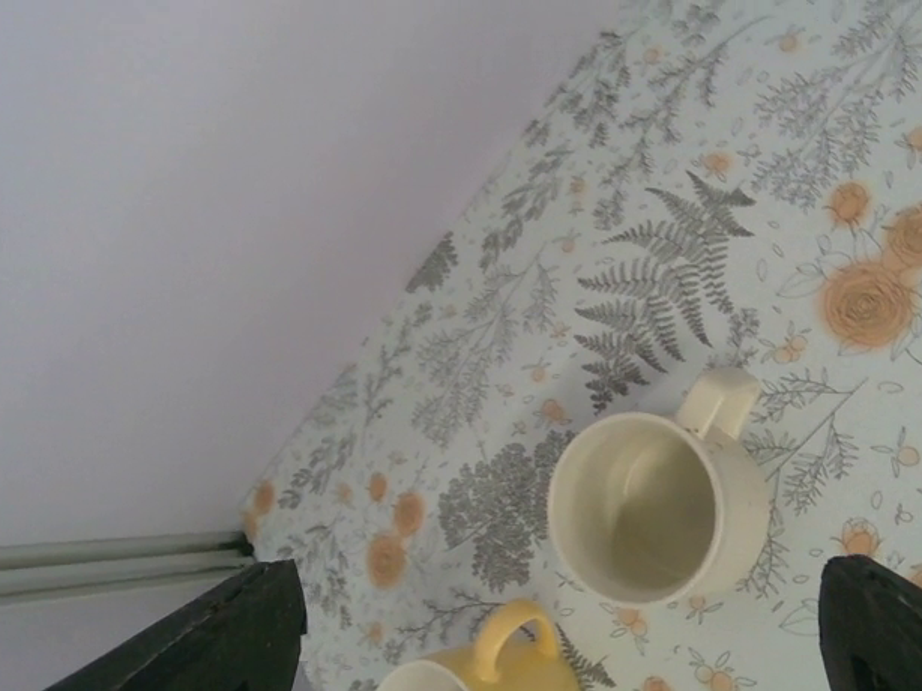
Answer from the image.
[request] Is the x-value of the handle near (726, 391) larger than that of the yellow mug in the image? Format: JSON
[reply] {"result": "yes"}
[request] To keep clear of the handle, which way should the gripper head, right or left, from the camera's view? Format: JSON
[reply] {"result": "left"}
